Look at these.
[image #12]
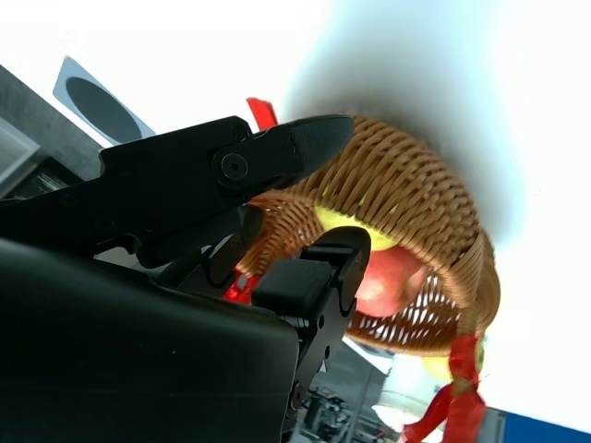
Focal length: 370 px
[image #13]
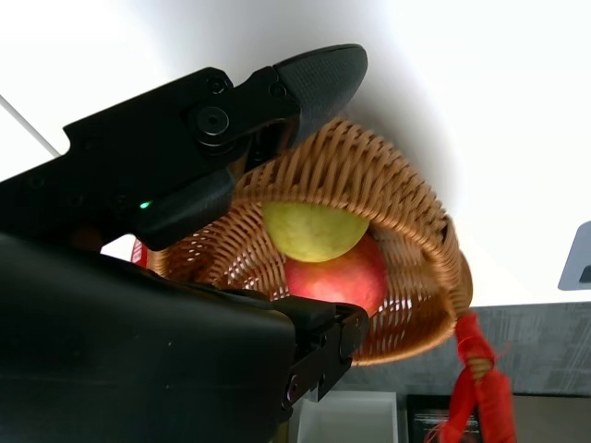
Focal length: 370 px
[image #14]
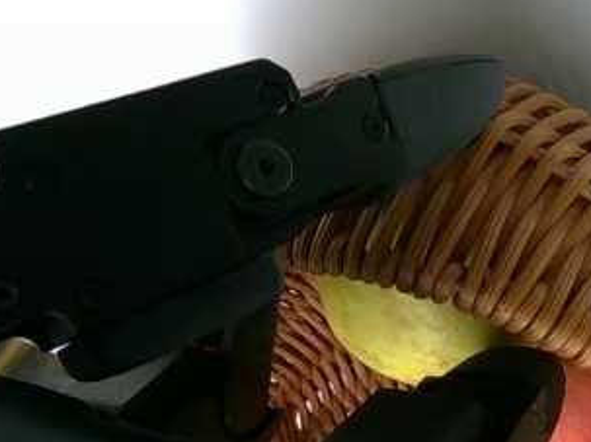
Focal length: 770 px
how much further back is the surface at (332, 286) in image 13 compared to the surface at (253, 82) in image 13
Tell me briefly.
Estimated 11.9 cm.
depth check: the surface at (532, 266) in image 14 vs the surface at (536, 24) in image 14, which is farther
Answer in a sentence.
The surface at (536, 24) in image 14 is the more distant one.
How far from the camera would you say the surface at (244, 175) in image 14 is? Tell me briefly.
Maybe 8.4 cm.
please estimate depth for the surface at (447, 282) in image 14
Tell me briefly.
About 12.6 cm from the camera.
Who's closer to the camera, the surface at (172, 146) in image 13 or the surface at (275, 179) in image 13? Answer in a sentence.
It looks like the surface at (172, 146) in image 13 is nearer.
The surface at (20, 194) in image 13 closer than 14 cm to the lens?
Yes.
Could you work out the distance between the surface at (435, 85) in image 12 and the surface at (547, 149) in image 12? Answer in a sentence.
It comes to 6.7 cm.
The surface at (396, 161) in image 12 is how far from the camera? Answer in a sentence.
The camera is 14.3 cm from the surface at (396, 161) in image 12.
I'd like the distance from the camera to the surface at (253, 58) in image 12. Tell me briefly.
21.2 cm from the camera.
